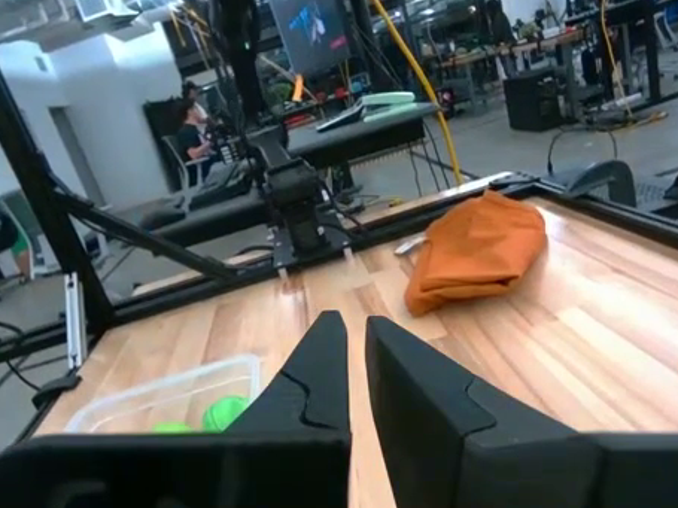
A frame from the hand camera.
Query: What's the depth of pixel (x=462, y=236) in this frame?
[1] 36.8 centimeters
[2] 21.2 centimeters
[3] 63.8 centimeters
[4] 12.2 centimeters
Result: 3
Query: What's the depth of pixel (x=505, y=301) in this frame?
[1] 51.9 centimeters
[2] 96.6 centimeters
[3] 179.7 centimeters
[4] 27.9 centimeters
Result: 1
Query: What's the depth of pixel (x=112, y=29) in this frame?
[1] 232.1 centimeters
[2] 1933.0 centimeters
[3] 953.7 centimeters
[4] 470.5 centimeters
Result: 4
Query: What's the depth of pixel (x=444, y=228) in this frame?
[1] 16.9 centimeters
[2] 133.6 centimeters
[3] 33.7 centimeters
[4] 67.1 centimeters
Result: 4
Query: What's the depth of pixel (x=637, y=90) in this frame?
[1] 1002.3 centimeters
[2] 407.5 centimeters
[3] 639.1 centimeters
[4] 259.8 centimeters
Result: 2
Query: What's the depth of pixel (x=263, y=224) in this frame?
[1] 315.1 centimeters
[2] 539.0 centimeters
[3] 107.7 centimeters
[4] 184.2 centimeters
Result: 3
